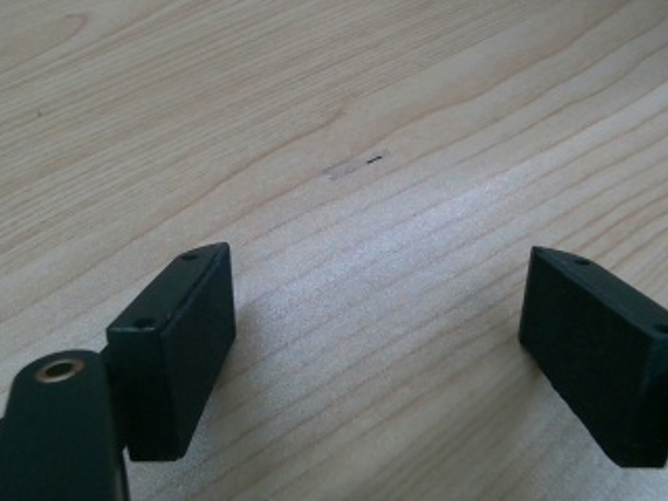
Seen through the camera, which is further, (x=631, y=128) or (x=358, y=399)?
(x=631, y=128)

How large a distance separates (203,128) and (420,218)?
0.232 ft

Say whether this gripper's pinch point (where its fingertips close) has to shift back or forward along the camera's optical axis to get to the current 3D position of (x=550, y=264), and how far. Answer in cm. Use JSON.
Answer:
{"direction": "back", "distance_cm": 3.3}

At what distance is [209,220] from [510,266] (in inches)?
3.11

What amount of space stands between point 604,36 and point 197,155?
0.147 meters

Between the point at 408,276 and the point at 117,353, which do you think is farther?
the point at 408,276

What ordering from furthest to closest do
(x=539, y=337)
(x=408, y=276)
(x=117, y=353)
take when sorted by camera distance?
(x=408, y=276)
(x=539, y=337)
(x=117, y=353)

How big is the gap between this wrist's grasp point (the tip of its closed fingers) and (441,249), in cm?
2.0

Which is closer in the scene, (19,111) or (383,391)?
(383,391)

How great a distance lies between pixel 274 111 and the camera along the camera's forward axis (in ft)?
0.461

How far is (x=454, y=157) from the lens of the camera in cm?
13.2

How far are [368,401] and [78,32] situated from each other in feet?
0.524

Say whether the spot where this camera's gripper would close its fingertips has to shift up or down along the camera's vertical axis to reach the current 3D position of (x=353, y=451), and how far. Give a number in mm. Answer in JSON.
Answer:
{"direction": "down", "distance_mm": 34}

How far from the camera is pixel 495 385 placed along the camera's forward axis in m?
0.100

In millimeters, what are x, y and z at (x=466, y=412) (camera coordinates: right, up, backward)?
(29, -35, -97)

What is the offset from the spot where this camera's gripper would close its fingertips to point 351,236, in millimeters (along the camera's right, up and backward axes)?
(-5, 11, -5)

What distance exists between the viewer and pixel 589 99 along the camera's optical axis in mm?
144

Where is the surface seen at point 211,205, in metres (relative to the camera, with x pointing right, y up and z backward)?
(-0.033, 0.012, -0.123)

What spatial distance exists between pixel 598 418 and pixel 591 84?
0.119 m

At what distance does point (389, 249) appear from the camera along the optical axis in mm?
117

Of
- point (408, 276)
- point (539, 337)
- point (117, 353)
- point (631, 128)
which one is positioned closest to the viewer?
point (117, 353)

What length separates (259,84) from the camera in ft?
0.482

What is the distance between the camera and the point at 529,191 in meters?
0.126

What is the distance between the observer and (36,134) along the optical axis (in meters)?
0.136

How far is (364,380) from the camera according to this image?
10.1 centimetres

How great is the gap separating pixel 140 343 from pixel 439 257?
0.076 metres

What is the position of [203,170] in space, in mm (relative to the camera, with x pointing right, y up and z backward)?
(-37, 23, -129)
